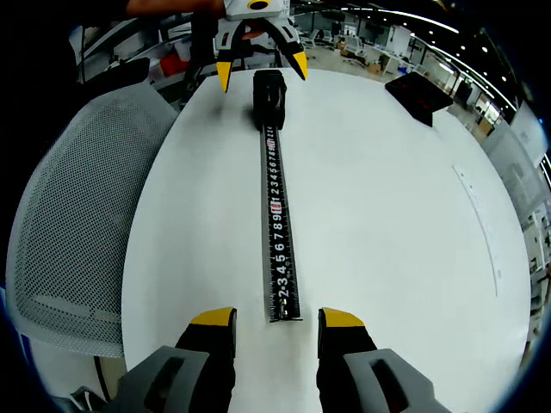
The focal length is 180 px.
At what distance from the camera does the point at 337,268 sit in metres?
0.161

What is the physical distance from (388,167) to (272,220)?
190 millimetres

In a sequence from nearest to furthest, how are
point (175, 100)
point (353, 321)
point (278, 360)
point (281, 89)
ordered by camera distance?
point (353, 321)
point (278, 360)
point (281, 89)
point (175, 100)

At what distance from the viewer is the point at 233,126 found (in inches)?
10.32

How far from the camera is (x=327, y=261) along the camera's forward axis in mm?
164

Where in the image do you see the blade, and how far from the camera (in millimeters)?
[277,233], 166 millimeters

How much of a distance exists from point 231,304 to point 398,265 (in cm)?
17.3

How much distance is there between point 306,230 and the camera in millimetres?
178

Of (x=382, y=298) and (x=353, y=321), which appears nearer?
(x=353, y=321)

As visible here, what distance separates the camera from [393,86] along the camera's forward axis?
0.376 metres

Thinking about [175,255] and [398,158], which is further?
[398,158]

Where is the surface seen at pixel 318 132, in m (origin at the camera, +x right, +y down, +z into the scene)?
(0.062, -0.132, 0.250)

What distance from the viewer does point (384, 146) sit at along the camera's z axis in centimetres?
24.3

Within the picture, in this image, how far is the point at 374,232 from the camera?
0.581 feet

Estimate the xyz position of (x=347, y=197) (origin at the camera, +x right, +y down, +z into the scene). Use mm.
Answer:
(80, -25, 197)

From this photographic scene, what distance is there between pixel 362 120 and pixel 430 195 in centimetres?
18.1

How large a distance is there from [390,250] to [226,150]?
241 mm

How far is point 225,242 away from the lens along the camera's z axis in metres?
0.172
